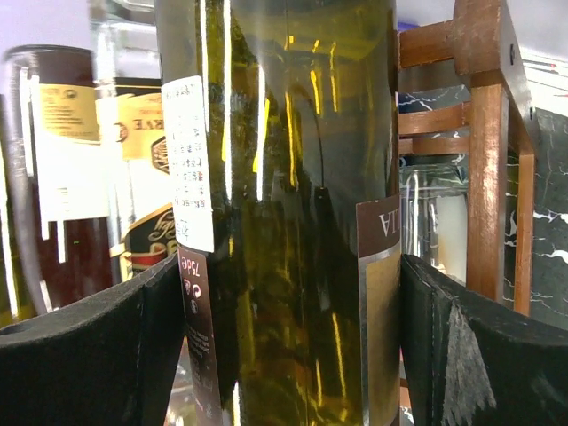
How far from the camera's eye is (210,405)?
0.119m

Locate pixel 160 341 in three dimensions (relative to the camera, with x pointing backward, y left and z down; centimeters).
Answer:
(-11.7, 3.7, 3.8)

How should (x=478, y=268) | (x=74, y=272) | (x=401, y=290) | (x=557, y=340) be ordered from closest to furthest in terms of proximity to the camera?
(x=557, y=340) → (x=401, y=290) → (x=478, y=268) → (x=74, y=272)

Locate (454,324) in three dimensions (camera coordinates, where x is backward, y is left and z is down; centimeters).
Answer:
(-8.9, -4.1, 2.7)

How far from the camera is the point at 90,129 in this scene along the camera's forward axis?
24.6 cm

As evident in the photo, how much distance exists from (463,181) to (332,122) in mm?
264

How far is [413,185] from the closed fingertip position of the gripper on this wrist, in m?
0.210

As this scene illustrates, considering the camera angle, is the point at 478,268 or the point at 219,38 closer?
the point at 219,38

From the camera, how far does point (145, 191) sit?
184 mm

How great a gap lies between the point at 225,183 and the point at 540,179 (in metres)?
0.342

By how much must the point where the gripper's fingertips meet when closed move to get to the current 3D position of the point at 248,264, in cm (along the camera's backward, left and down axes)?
(4.3, 1.5, -0.5)

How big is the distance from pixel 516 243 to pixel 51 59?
0.364 m

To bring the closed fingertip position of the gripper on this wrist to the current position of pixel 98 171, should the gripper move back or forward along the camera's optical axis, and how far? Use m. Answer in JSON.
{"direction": "forward", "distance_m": 0.100}

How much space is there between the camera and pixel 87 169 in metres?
0.246

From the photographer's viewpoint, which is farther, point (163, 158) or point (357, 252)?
point (163, 158)

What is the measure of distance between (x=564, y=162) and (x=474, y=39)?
27.1 centimetres

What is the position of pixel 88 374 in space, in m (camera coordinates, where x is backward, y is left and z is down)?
(-0.081, 0.040, 0.033)

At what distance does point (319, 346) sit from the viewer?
0.358 ft

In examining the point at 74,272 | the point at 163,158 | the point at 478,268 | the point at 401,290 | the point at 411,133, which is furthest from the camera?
the point at 411,133

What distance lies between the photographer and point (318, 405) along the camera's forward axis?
112 mm

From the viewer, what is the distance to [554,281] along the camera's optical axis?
326 mm

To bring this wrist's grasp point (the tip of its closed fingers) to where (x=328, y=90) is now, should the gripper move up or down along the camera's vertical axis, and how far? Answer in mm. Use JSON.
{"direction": "up", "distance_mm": 51}

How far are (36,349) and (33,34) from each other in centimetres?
55.8

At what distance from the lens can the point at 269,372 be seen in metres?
0.110

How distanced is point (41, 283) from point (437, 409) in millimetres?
251

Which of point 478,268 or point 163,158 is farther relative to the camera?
point 163,158

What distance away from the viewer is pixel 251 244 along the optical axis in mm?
106
